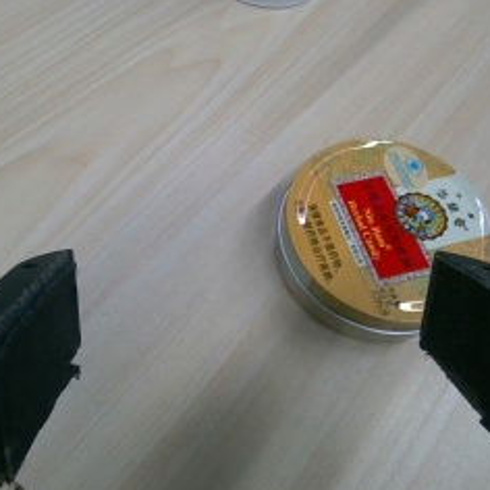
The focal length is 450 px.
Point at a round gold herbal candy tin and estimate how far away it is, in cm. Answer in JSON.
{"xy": [380, 206], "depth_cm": 15.1}
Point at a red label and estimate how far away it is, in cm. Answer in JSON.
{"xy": [393, 248], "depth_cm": 14.5}
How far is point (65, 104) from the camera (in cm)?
19.7
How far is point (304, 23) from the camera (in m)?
0.228
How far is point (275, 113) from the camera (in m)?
0.200
